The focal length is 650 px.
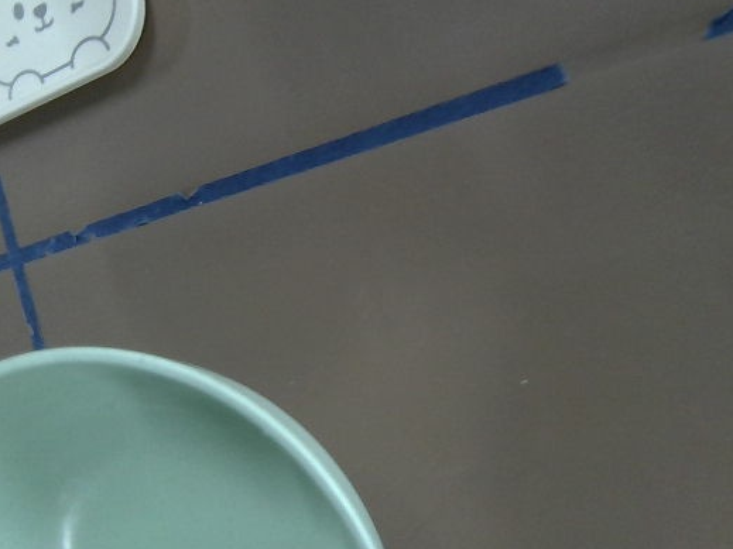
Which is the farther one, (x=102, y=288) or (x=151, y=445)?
(x=102, y=288)

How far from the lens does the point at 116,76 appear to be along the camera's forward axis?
13.80 inches

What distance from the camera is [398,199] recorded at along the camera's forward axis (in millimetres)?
304

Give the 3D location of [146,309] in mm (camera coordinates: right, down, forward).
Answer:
(-123, 20, 359)

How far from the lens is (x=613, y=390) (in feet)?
0.920

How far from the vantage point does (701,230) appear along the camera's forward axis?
263mm

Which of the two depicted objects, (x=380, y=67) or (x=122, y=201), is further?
(x=122, y=201)

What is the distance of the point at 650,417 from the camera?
27.6 centimetres

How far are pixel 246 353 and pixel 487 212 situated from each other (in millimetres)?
144

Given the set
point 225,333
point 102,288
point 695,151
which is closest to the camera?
point 695,151

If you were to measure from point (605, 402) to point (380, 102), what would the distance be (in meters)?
0.166

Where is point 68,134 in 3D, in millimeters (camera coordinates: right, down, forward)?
(-169, -80, 365)

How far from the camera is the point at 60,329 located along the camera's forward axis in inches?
15.07

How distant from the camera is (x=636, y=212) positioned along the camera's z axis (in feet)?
0.887

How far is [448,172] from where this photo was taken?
0.294 meters

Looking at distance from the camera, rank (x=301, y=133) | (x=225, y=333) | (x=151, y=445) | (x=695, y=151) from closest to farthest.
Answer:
(x=151, y=445) < (x=695, y=151) < (x=301, y=133) < (x=225, y=333)

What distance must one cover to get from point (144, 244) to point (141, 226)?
1.0 centimetres

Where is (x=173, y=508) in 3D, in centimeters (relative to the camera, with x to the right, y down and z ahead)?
(-5.7, 6.9, 19.0)

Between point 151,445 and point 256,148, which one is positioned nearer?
point 151,445

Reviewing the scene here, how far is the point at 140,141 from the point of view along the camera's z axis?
1.146ft

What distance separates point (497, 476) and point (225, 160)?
0.668ft

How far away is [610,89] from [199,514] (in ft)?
0.727

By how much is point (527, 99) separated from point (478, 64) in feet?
0.087
